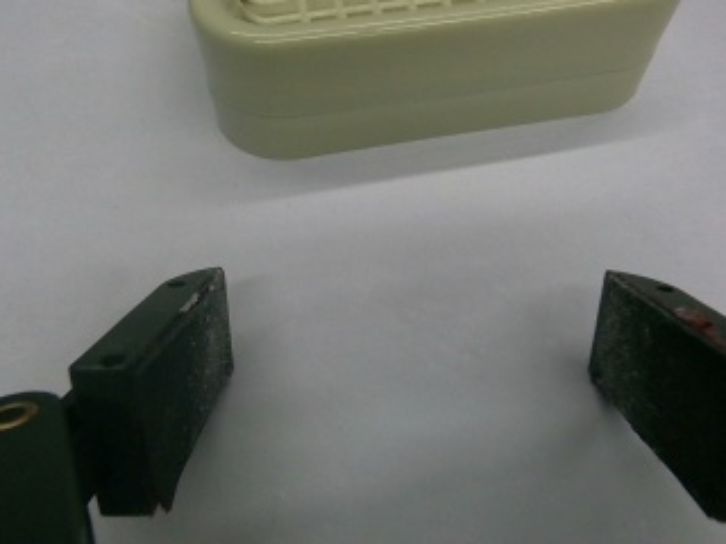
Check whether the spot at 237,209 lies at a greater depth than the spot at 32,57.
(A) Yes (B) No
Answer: (B) No
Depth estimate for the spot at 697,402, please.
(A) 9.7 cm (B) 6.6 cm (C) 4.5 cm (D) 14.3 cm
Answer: (B) 6.6 cm
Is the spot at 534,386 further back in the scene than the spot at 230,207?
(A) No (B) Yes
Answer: (A) No
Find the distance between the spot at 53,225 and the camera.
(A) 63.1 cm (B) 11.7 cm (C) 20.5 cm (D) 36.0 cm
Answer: (B) 11.7 cm
